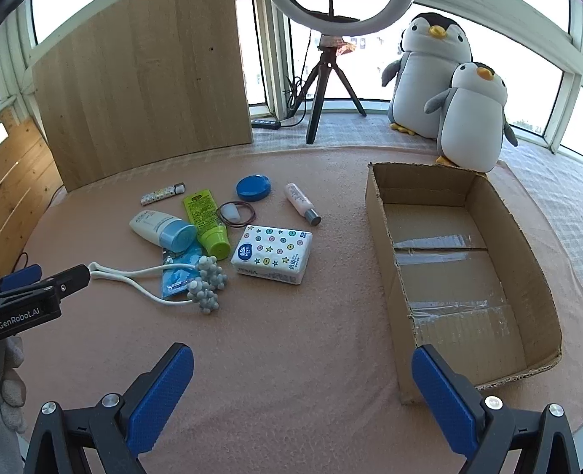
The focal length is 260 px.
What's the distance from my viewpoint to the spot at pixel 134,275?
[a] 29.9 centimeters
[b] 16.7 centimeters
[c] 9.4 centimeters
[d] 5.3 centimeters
[a]
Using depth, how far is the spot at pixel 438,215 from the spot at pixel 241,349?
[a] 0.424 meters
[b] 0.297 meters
[b]
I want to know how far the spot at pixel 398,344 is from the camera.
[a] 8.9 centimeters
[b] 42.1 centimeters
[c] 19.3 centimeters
[c]
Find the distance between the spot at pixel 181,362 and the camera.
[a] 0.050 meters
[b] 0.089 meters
[b]
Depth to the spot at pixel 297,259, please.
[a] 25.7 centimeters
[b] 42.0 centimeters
[a]
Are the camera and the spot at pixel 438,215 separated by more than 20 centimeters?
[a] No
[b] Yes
[b]
